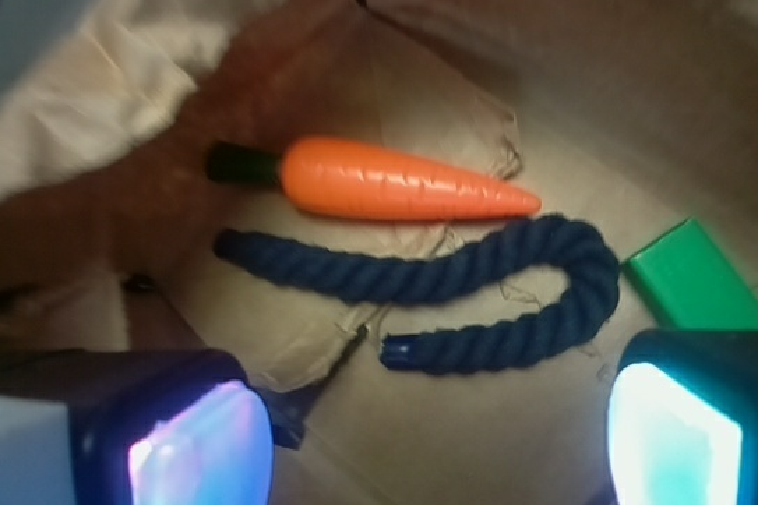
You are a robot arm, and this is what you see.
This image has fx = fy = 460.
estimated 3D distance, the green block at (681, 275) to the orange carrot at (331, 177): 129 mm.
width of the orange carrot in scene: 23 mm.
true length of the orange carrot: 96 mm.
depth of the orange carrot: 167 mm.
